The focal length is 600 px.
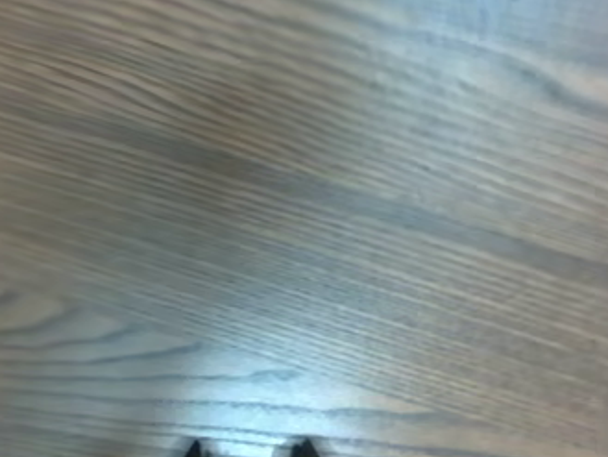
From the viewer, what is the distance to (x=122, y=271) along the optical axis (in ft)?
0.901

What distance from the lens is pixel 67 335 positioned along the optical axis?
284 millimetres

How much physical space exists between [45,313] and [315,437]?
0.147m

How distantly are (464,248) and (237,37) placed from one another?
133 mm

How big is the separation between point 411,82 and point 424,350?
122 millimetres

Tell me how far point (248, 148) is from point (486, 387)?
159 mm

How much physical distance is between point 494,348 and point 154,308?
160 mm

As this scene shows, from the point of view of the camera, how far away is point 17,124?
0.839ft

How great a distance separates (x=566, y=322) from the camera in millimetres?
282

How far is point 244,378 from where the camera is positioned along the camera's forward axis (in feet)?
0.951

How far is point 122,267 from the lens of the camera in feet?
0.899

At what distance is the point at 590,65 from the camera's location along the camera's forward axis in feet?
0.826

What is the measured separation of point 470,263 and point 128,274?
156mm

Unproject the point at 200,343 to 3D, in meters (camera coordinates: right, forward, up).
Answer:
(-0.050, 0.285, -0.055)

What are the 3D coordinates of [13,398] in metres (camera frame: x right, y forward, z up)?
(-0.150, 0.294, -0.088)

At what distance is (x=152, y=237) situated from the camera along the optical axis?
0.886ft

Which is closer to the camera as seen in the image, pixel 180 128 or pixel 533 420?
pixel 180 128

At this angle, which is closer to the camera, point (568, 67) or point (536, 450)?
point (568, 67)

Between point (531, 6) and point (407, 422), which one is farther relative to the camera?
point (407, 422)

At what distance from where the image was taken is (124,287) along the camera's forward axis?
27.7cm

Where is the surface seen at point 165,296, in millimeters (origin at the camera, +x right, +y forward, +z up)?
(-66, 278, -32)
